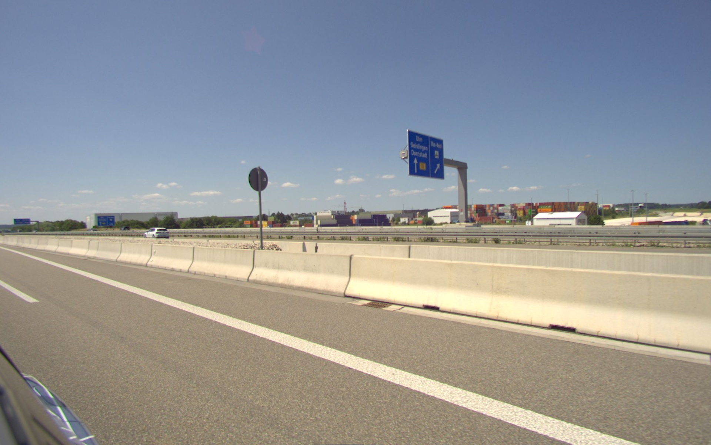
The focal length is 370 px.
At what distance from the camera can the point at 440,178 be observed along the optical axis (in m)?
36.1

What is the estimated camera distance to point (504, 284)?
18.5 ft

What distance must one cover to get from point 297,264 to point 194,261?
5.15 meters

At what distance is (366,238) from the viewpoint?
32.2 metres

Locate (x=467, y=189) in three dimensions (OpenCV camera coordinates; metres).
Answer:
(12.90, -3.40, 40.67)

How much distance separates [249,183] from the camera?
11578mm

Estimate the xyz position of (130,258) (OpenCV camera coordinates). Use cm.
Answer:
(-938, 156, 1579)

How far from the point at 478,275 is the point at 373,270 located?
6.88 feet

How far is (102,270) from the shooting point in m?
13.5

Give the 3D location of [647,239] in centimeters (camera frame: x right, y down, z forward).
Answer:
(1516, 87, 1881)

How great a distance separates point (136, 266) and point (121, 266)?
30.4 inches

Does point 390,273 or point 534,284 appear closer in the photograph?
point 534,284

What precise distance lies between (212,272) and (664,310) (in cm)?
1039

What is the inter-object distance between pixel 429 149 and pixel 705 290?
104 feet

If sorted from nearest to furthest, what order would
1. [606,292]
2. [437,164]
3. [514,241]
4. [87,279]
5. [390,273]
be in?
1. [606,292]
2. [390,273]
3. [87,279]
4. [514,241]
5. [437,164]

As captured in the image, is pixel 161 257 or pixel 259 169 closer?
pixel 259 169

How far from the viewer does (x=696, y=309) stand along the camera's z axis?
421cm

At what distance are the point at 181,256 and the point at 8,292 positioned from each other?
15.2 feet

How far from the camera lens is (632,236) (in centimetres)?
1922

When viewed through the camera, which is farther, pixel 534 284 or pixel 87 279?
pixel 87 279

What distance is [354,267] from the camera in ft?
25.0

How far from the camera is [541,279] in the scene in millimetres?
5325

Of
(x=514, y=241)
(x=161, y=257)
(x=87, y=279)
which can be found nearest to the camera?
(x=87, y=279)
